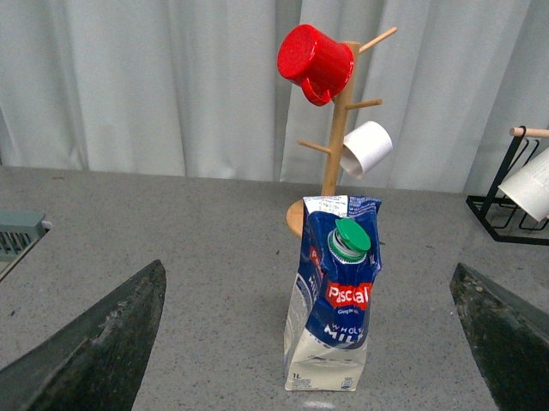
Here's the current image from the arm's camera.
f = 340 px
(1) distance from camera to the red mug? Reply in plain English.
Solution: In camera coordinates, the red mug has a depth of 15.5 inches.
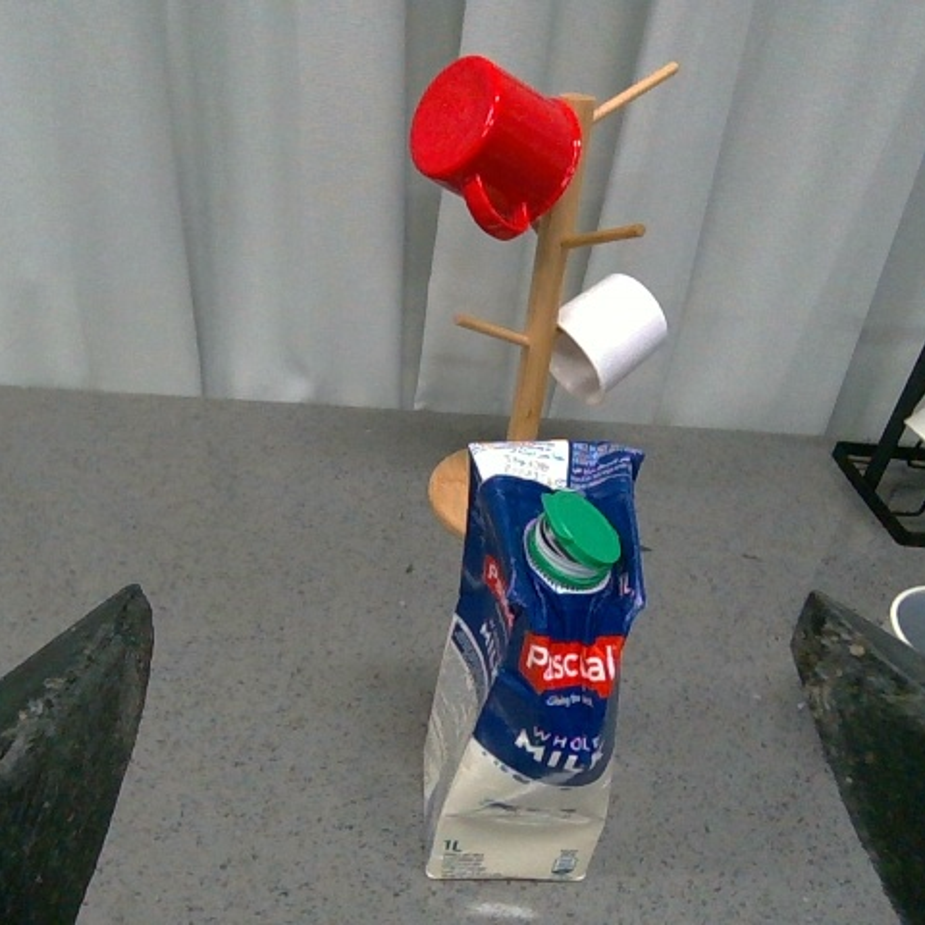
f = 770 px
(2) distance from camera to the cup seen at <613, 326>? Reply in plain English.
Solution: In camera coordinates, the cup seen at <613, 326> has a depth of 20.2 inches.
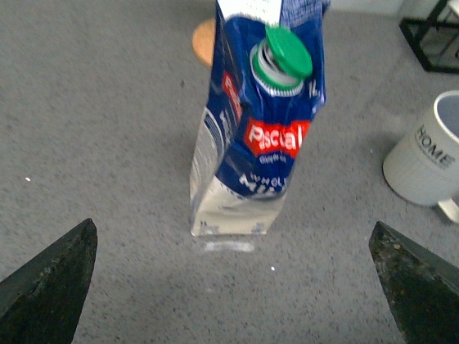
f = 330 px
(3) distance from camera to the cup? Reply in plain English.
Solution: In camera coordinates, the cup has a depth of 12.6 inches.
